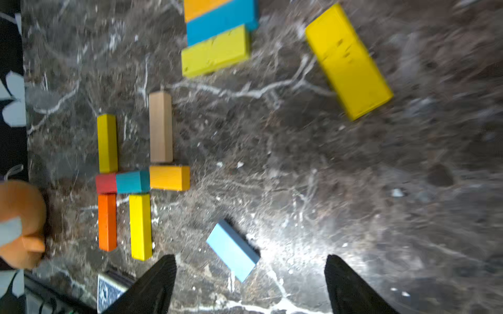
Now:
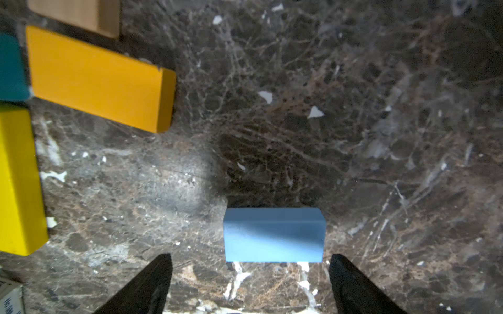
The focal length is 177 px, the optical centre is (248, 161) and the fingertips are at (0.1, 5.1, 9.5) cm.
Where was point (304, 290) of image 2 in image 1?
[274, 280]
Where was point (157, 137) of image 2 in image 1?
[186, 193]
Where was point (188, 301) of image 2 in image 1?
[210, 295]
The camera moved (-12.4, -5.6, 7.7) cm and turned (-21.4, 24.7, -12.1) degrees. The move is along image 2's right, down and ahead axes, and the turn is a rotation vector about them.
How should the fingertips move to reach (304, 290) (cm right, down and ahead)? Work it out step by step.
In image 1: (274, 280)
Lens distortion: small
Without the rotation = (274, 280) rotated by (21.4, -24.7, 12.1) degrees = (181, 198)
Shift in x = 181 − 304 = -123 px
Pixels from centre = 181 − 248 = -67 px
Depth = (focal length × move right − pixels from centre × move ahead) ÷ shift = (177 × (-12.4) − (-67) × 7.7) ÷ (-123) = (-2194.8 − (-515.9)) ÷ (-123) = -1678.9 ÷ (-123) = 13.6 cm
Right of the camera ≈ 4.3 cm
Down from the camera ≈ 9.3 cm
From the fingertips = (right, down, depth) − fingertips = (4.3, 9.3, 13.6) − (0.1, 5.1, 9.5) = (4.2, 4.2, 4.1) cm
Between the fingers? no
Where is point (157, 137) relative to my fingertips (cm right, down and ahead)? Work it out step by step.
In image 1: (186, 193)
Lens distortion: small
Without the rotation = (186, 193) rotated by (21.4, -24.7, 12.1) degrees = (74, 96)
Shift in x = 74 − 157 = -83 px
Pixels from centre = 74 − 248 = -174 px
Depth = (focal length × move right − pixels from centre × move ahead) ÷ shift = (177 × (-12.4) − (-174) × 7.7) ÷ (-83) = (-2194.8 − (-1339.8)) ÷ (-83) = -855 ÷ (-83) = 10.3 cm
Right of the camera = (x − centre x) × depth ÷ focal length = (157 − 248) × 10.3 ÷ 177 = -5.3 cm
Down from the camera = (y − centre y) × depth ÷ focal length = (137 − 161) × 10.3 ÷ 177 = -1.4 cm
From the fingertips = (right, down, depth) − fingertips = (-5.3, -1.4, 10.3) − (0.1, 5.1, 9.5) = (-5.4, -6.5, 0.8) cm
Between the fingers? no
